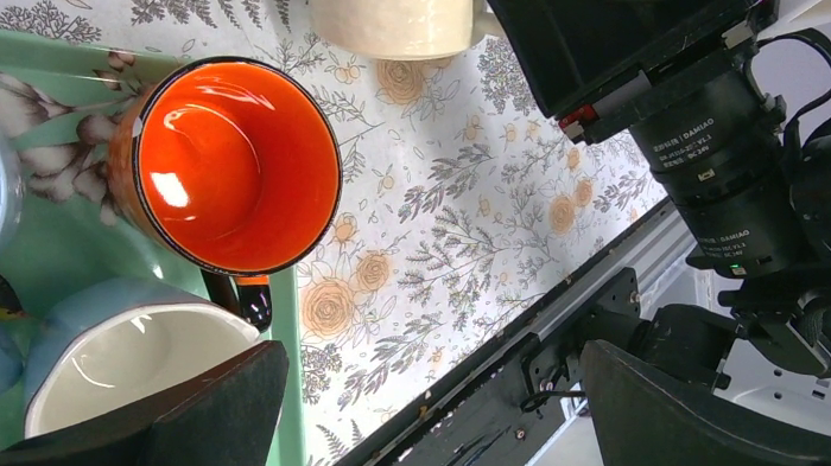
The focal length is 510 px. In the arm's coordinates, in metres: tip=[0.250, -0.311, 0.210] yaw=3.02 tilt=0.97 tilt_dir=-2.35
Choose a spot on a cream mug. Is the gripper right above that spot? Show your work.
Cream mug: at (395, 20)
Spot straight below the gripper: (269, 290)
Gap right in the picture ≈ 0.064 m
Gap up in the picture ≈ 0.128 m
Picture right, in the arm's axes = (cos(yaw), sin(yaw)) = (cos(3.02), sin(3.02)) = (-0.993, 0.121)
Picture up, in the arm's axes = (-sin(yaw), cos(yaw)) = (-0.121, -0.993)
Move = gap right × picture right + gap up × picture up = 0.064 × (-0.993, 0.121) + 0.128 × (-0.121, -0.993) = (-0.079, -0.119) m
Goal = tip + move = (0.250, -0.311) + (-0.079, -0.119) = (0.171, -0.430) m
Distance to move = √((-0.079)² + (-0.119)²) = 0.143 m
Lined up (within 0.02 m)? 0.143 ≥ 0.02, so no
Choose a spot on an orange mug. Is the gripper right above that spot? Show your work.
Orange mug: at (236, 163)
Spot straight below the gripper: (269, 290)
Gap right in the picture ≈ 0.014 m (measured parallel to the ground, though from here the point appears left of the landing spot)
Gap up in the picture ≈ 0.061 m
Picture right, in the arm's axes = (cos(yaw), sin(yaw)) = (cos(3.02), sin(3.02)) = (-0.993, 0.121)
Picture up, in the arm's axes = (-sin(yaw), cos(yaw)) = (-0.121, -0.993)
Move = gap right × picture right + gap up × picture up = 0.014 × (-0.993, 0.121) + 0.061 × (-0.121, -0.993) = (-0.021, -0.059) m
Goal = tip + move = (0.250, -0.311) + (-0.021, -0.059) = (0.229, -0.370) m
Distance to move = √((-0.021)² + (-0.059)²) = 0.063 m
Lined up (within 0.02 m)? 0.063 ≥ 0.02, so no
